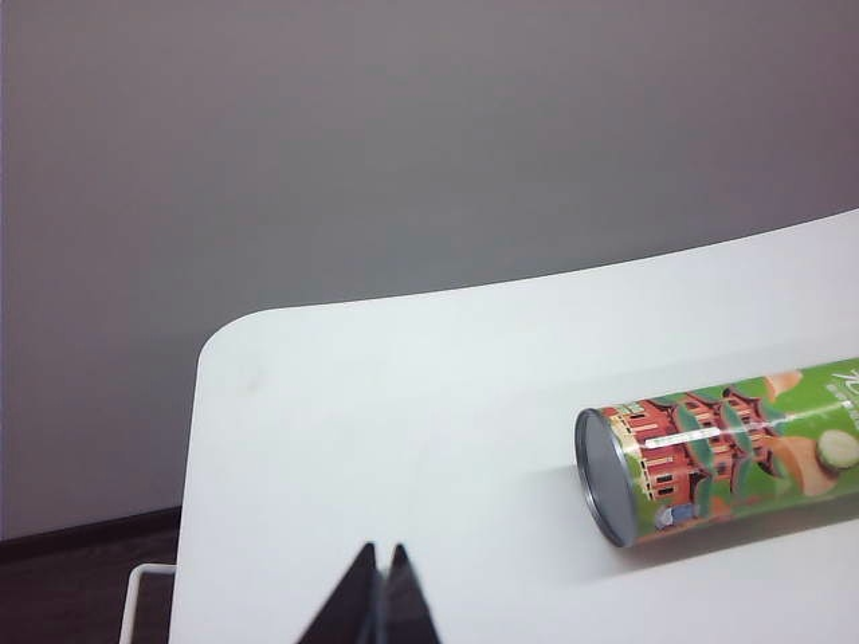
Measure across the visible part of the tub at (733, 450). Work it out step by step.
Actual span ~ 6.0 cm
Edges: (713, 387), (738, 519)
Span in the image = sqrt((738 - 713)**2 + (519 - 387)**2) = 134 px
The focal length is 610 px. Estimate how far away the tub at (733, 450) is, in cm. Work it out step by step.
Distance from the camera = focal length * actual span / span in the image = 610 * 6.0 / 134 = 27.3 cm
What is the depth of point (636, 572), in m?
0.293
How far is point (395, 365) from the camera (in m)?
0.419
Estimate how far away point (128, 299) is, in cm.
78.6
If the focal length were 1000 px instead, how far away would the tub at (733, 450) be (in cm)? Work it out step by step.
Distance from the camera = focal length * actual span / span in the image = 1000 * 6.0 / 134 = 44.8 cm
